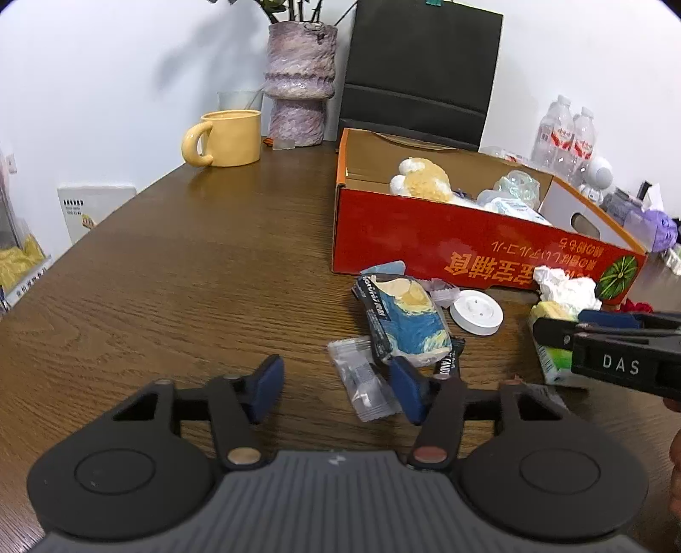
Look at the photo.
how far away is pixel [308, 258] from the camera in this shot
Tell me briefly.
=> The z-distance from the camera to pixel [308, 258] is 26.4 cm.
how far away is pixel [323, 347] from the camera in this shot
Tell me briefly.
=> The z-distance from the camera to pixel [323, 347] is 19.0 cm.
how far away is pixel [553, 141] from the camera in this shot
Tell me briefly.
=> The z-distance from the camera to pixel [553, 141] is 51.0 cm.
